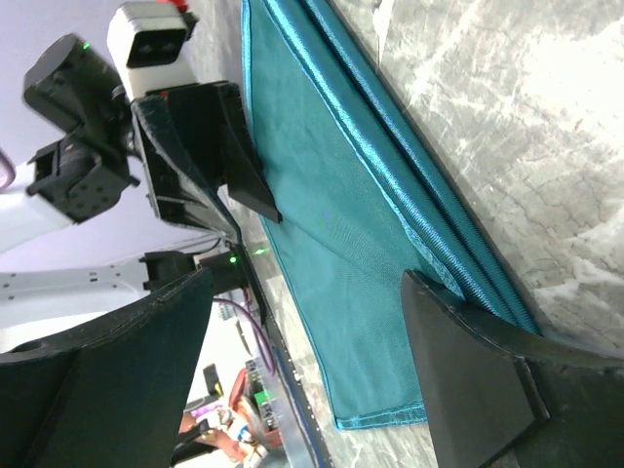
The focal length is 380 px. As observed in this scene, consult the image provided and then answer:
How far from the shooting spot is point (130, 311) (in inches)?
3.91

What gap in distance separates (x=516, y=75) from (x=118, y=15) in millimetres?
281

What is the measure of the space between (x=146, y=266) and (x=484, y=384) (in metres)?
0.542

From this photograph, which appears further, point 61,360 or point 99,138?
point 99,138

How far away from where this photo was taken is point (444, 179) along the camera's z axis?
0.119 metres

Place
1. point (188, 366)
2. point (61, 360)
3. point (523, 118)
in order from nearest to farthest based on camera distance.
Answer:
point (61, 360)
point (523, 118)
point (188, 366)

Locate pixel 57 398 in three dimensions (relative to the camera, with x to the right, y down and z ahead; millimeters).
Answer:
(-43, 28, 63)

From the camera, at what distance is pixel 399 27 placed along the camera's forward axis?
0.390ft

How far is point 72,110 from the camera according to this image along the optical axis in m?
0.319

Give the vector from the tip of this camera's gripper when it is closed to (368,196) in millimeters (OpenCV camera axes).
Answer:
(26, -33, 13)

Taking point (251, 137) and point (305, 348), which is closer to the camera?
point (251, 137)

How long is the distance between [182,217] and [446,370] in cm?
26.7

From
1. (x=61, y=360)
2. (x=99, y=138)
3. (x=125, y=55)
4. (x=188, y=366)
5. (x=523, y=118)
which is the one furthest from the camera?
(x=99, y=138)

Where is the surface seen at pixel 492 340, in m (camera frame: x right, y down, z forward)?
(0.036, 0.023, 0.080)

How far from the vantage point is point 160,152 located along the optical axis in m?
0.281

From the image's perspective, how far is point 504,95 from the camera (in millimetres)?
91

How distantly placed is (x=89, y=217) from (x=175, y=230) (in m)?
0.524

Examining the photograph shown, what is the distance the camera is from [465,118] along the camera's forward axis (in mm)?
104

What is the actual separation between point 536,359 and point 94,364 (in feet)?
0.262

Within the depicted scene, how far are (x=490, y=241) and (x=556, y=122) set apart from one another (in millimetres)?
38

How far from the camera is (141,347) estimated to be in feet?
0.299

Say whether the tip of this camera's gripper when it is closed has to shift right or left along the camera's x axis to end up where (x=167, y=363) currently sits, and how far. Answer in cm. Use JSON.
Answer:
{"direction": "left", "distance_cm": 3.7}

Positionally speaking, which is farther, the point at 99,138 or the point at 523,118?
the point at 99,138

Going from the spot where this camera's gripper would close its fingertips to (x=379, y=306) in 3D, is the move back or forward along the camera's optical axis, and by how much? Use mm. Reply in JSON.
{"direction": "forward", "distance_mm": 35}

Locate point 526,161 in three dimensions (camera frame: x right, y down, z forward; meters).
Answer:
(0.049, -0.017, 0.090)

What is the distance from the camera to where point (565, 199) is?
0.275 ft

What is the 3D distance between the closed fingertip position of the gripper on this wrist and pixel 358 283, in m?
0.058
